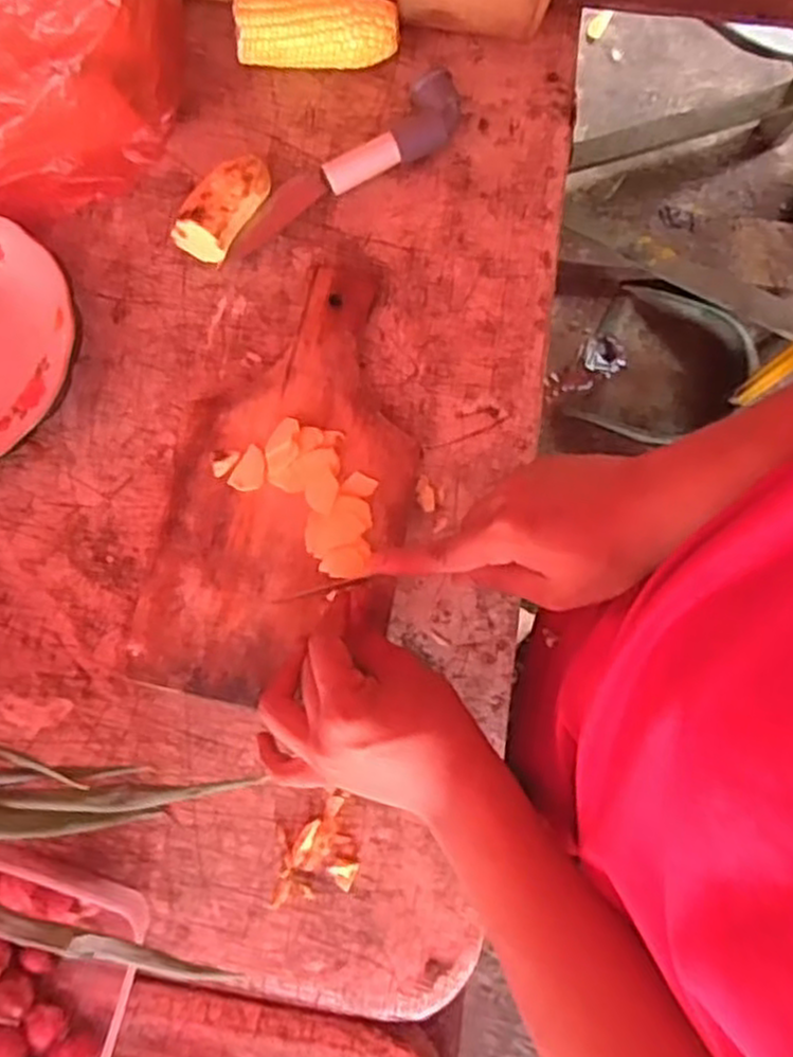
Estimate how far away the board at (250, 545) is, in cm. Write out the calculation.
Edges: (353, 261), (233, 705)
Real span parallel to the image plane ≈ 31.1 cm
Apparent span = √((353 − 233)² + (705 − 261)²) = 460 px
Focal length ≈ 790 px
Distance = focal length × real span ÷ apparent span = 790 × 31.1 ÷ 460 = 53.4 cm
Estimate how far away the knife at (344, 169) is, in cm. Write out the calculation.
Edges: (225, 262), (455, 86)
Real span parallel to the image plane ≈ 20.6 cm
Apparent span = √((455 − 225)² + (262 − 86)²) = 290 px
Distance = focal length × real span ÷ apparent span = 790 × 20.6 ÷ 290 = 56.1 cm
